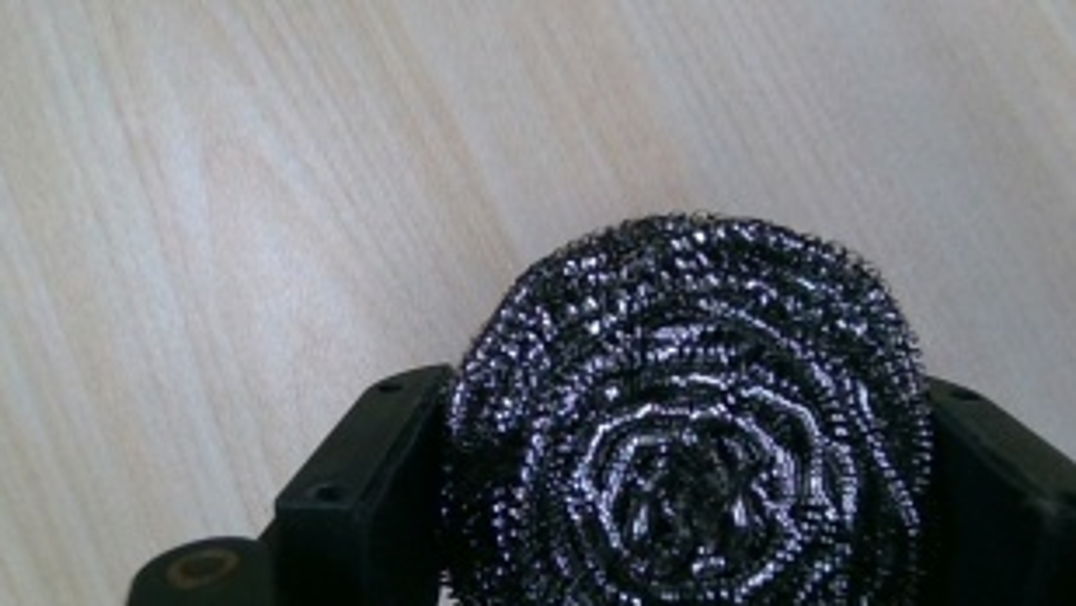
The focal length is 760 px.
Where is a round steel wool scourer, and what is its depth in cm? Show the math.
Position in the image: (691, 419)
Edges: (447, 478), (924, 478)
Size in the image = 924 − 447 = 477 px
True size ≈ 4.5 cm
Distance from the camera = focal length × true size / size in the image = 760 × 4.5 / 477 = 7.2 cm
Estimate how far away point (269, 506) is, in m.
0.122
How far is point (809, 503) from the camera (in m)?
0.067
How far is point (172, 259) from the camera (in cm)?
12.5
